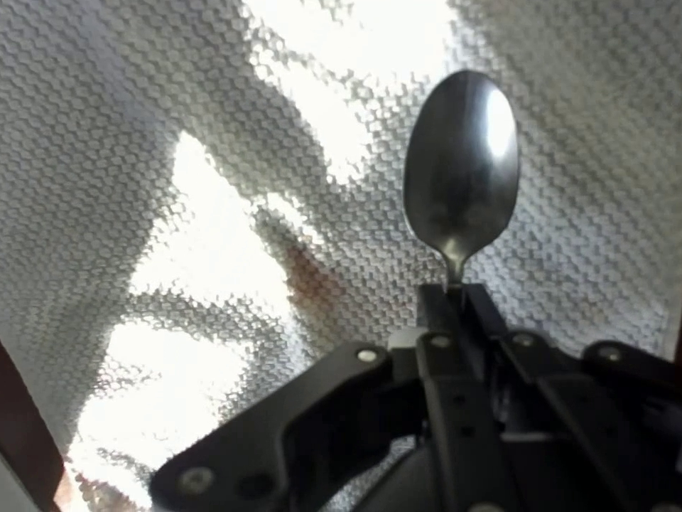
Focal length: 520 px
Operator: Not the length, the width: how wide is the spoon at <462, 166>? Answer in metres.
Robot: roughly 0.034 metres
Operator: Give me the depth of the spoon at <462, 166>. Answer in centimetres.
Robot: The camera is 15.4 centimetres from the spoon at <462, 166>.
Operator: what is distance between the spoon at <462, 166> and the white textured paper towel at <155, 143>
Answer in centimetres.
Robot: Close to 11.4 centimetres.
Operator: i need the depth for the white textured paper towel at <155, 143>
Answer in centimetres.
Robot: Somewhere near 19.3 centimetres.
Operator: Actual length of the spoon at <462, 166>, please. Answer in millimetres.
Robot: Looks like 65 millimetres.
